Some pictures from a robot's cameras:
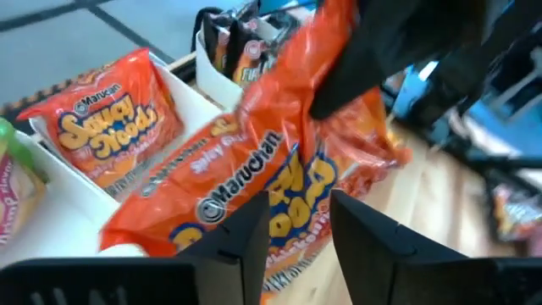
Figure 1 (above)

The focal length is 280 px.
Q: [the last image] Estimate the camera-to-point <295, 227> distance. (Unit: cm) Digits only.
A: 14.1
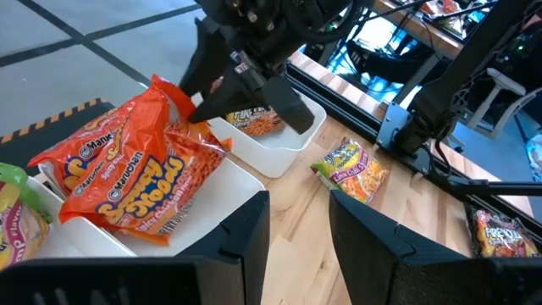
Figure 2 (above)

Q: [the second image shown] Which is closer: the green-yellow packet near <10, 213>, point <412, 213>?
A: green-yellow packet near <10, 213>
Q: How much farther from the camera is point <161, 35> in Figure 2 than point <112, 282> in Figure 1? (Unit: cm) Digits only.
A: 205.7
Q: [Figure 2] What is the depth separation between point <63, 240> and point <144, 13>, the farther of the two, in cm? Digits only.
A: 193.6
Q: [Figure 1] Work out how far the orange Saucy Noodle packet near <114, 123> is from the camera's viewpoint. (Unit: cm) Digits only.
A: 26.0
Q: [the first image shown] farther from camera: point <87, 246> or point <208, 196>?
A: point <87, 246>
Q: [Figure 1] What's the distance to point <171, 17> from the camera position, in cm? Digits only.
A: 190.8
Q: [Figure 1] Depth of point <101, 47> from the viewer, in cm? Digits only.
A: 153.4
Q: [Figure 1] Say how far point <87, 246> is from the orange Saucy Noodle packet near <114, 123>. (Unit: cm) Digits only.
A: 12.0
